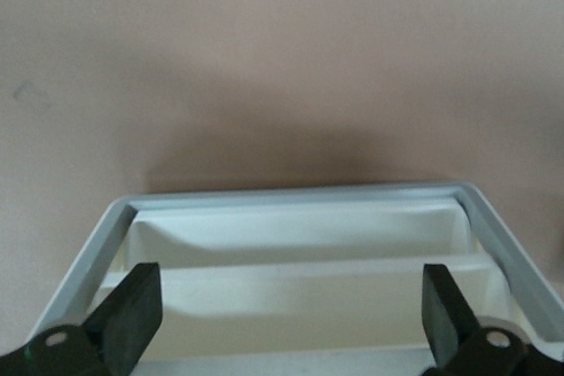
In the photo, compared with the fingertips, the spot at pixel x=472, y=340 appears lower.
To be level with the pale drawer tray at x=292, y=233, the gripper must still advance 0.180 m.
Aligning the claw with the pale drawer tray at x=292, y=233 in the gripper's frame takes 0.011 m to the left and 0.041 m down.
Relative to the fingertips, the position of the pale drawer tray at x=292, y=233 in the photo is higher.
